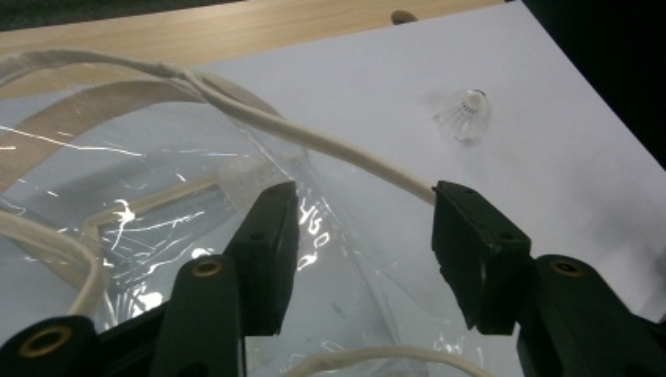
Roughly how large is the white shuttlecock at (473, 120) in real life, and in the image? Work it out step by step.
Real size ≈ 6.0 cm
Edge pixels: (453, 100), (485, 132)
Apparent size = √((485 - 453)² + (132 - 100)²) = 45 px
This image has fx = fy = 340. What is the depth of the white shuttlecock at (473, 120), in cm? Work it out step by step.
Depth = focal length · real size / apparent size = 340 · 6.0 / 45 = 45.3 cm
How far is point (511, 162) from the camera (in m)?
0.44
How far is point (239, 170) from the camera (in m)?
0.33
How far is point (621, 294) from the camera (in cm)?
40.9
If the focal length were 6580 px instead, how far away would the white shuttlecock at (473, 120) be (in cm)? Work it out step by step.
Depth = focal length · real size / apparent size = 6580 · 6.0 / 45 = 877.3 cm
